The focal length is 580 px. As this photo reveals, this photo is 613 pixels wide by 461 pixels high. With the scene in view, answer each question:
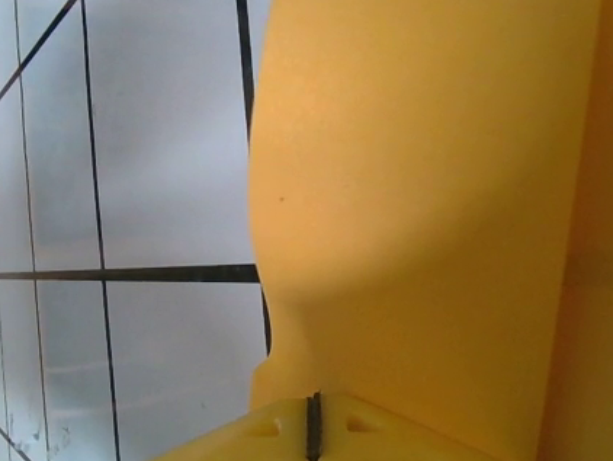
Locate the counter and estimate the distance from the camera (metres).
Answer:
(161, 125), 0.152 metres

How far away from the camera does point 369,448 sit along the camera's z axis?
2.88 inches

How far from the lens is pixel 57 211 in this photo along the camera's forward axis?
0.235 meters

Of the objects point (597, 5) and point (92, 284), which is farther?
point (92, 284)

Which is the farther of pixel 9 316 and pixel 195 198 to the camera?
pixel 9 316

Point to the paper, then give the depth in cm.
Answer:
(451, 153), 7.4 cm

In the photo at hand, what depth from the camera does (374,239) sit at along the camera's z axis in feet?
0.278

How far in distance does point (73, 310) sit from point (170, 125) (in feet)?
0.373

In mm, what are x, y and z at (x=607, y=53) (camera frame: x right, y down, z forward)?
(33, -19, 62)

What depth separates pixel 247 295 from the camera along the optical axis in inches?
4.85

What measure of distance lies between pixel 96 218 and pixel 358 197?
5.43 inches

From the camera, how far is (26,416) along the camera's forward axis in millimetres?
305

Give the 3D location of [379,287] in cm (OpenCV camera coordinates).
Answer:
(1.1, 0.8, 8.5)

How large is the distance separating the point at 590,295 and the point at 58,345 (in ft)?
0.763

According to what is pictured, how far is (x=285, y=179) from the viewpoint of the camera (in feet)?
0.324

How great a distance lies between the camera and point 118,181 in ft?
0.589

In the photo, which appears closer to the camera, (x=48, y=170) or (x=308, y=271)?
(x=308, y=271)

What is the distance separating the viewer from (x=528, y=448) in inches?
2.85

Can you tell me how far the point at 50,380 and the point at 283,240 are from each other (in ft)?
0.682
